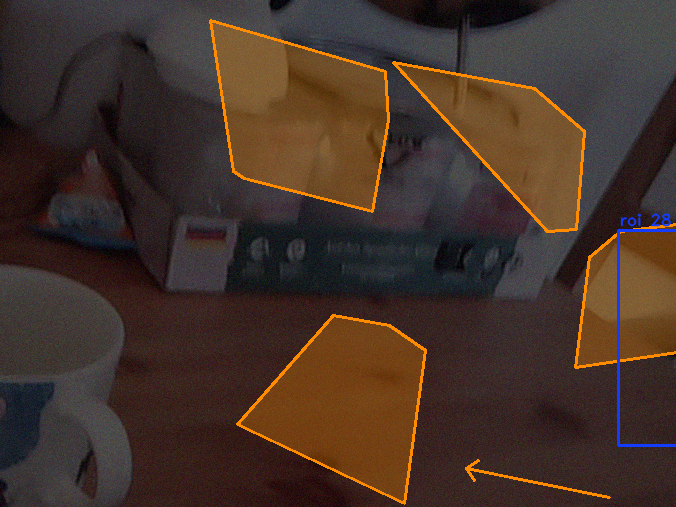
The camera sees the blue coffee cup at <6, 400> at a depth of 30 cm.
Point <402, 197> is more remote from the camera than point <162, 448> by 19 cm.
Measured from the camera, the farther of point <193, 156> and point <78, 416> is point <193, 156>.
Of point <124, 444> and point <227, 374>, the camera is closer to point <124, 444>.
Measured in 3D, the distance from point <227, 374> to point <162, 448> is 8 cm.
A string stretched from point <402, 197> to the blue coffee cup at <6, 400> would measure 35 cm.
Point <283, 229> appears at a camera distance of 57 cm.
